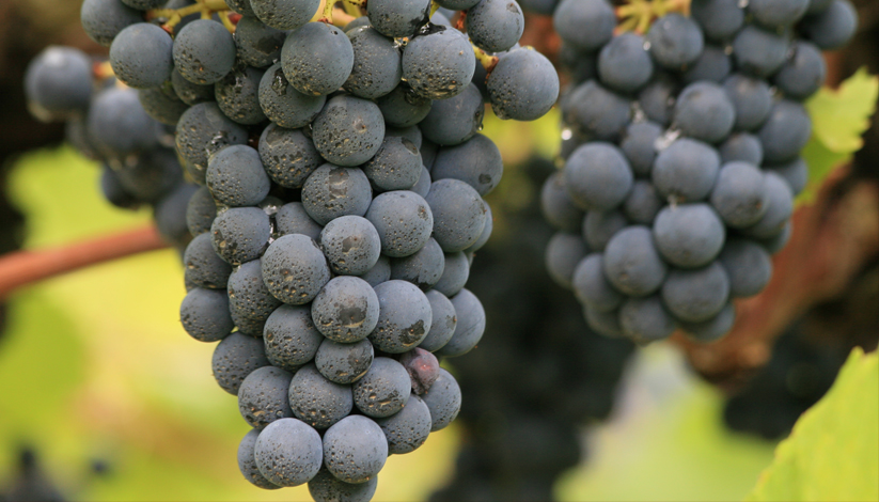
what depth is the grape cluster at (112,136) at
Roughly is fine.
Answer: 23 cm.
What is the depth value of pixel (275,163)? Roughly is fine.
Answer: 16 cm.
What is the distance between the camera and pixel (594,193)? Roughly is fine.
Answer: 21 cm.
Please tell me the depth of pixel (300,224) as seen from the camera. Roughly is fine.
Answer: 16 cm.
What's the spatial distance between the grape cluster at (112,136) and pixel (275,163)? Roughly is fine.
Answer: 8 cm.
